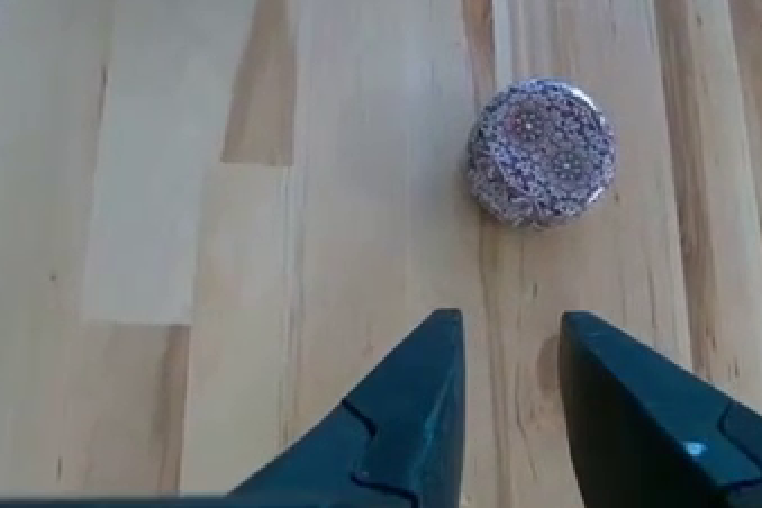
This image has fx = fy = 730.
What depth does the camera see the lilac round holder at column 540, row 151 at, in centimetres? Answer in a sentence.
The depth of the lilac round holder at column 540, row 151 is 30.6 centimetres.
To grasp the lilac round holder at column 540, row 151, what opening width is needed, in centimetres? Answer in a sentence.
From the image, the width of the lilac round holder at column 540, row 151 is estimated at 6.3 centimetres.
